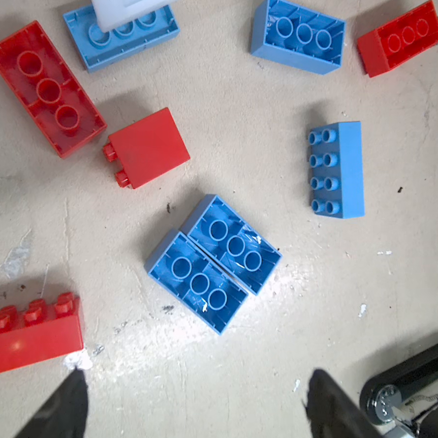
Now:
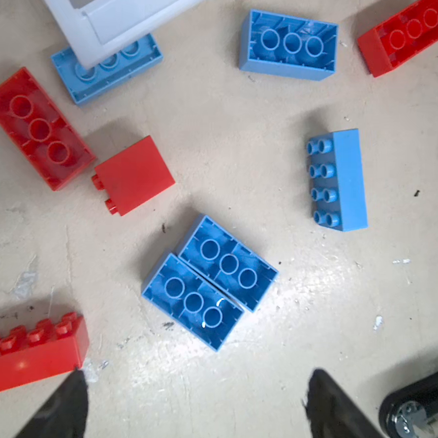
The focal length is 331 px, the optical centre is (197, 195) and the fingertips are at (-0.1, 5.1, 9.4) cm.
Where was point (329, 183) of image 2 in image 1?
[331, 172]
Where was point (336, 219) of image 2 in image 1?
[336, 206]
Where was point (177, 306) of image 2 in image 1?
[181, 287]
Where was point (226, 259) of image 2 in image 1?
[232, 241]
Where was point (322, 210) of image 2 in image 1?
[321, 199]
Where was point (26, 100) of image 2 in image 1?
[36, 57]
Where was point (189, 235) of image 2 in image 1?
[198, 215]
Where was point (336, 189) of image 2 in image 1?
[339, 178]
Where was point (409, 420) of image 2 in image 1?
[388, 403]
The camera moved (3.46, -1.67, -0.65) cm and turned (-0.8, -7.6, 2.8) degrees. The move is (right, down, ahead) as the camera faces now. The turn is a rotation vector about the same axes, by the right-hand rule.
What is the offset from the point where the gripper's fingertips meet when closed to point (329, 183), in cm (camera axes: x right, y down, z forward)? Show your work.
Match in image 1: (331, 172)
Lens distortion: small
Corrected for the turn = (331, 172) rotated by (0.8, 7.6, -2.8) degrees = (384, 158)
Parallax in x = 384 - 329 = 55 px
Pixels from centre = 384 - 197 = 187 px
Depth = (focal length × move right - pixels from centre × move ahead) / parallax = (331 × 3.46 - 187 × (-0.65)) / 55 = (1145.26 - (-121.55)) / 55 = 1266.81 / 55 = 23.0 cm
Right of the camera = (x - centre x) × depth / focal length = (329 - 197) × 23.0 / 331 = 9.2 cm
Down from the camera = (y - centre y) × depth / focal length = (183 - 195) × 23.0 / 331 = -0.8 cm
From the fingertips = (right, down, depth) - fingertips = (9.2, -0.8, 23.0) - (-0.1, 5.1, 9.4) = (9.3, -5.9, 13.6) cm
Is that point where the fingertips would close? no
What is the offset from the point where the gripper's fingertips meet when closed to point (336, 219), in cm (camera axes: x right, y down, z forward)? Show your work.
Match in image 1: (336, 206)
Lens distortion: small
Corrected for the turn = (336, 206) rotated by (0.8, 7.6, -2.8) degrees = (391, 194)
Parallax in x = 391 - 336 = 55 px
Pixels from centre = 391 - 197 = 194 px
Depth = (focal length × move right - pixels from centre × move ahead) / parallax = (331 × 3.46 - 194 × (-0.65)) / 55 = (1145.26 - (-126.1)) / 55 = 1271.36 / 55 = 23.1 cm
Right of the camera = (x - centre x) × depth / focal length = (336 - 197) × 23.1 / 331 = 9.7 cm
Down from the camera = (y - centre y) × depth / focal length = (219 - 195) × 23.1 / 331 = 1.7 cm
From the fingertips = (right, down, depth) - fingertips = (9.7, 1.7, 23.1) - (-0.1, 5.1, 9.4) = (9.8, -3.4, 13.7) cm
Is that point where the fingertips would close? no
